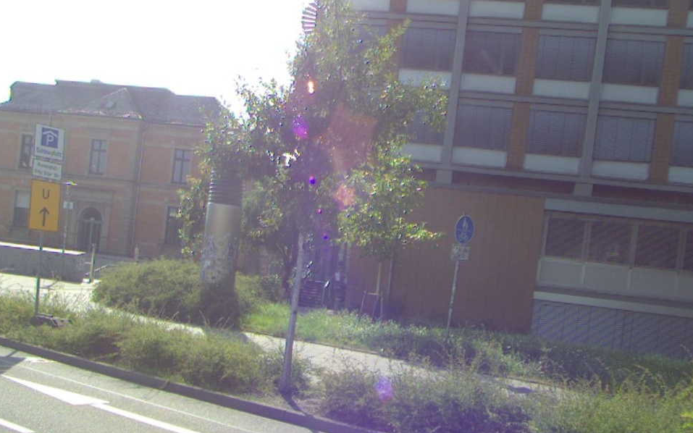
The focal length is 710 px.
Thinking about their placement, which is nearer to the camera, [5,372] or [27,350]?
[5,372]

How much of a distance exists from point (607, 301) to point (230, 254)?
1241 cm

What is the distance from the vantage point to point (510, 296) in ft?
77.8

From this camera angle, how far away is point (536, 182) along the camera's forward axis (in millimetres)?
36550

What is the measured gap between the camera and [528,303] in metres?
23.6

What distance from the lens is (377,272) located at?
24795mm

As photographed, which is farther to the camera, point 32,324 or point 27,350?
point 32,324

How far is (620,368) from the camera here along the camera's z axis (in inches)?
593

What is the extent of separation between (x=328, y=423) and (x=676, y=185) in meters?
31.6

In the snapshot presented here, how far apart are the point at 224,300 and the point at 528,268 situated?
426 inches

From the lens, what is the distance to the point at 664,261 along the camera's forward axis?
75.7 ft

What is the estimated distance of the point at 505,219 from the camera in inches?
947

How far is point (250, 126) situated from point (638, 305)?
1776 cm

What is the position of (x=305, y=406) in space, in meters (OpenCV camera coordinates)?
(-0.52, 2.34, 8.96)

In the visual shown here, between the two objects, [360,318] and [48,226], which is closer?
[48,226]

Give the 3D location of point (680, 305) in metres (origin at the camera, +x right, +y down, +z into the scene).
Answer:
(10.64, 2.73, 22.76)

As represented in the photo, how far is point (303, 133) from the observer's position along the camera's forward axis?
8.94 m

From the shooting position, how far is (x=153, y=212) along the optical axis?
5187cm

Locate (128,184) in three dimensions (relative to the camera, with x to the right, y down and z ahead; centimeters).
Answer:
(-1562, -216, 5159)

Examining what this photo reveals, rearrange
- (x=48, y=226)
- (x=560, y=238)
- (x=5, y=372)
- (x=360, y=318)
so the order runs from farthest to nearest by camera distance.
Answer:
(x=560, y=238) > (x=360, y=318) > (x=48, y=226) > (x=5, y=372)

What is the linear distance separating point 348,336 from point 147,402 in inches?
341

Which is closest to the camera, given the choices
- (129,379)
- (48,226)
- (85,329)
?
(129,379)

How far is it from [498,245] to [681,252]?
225 inches
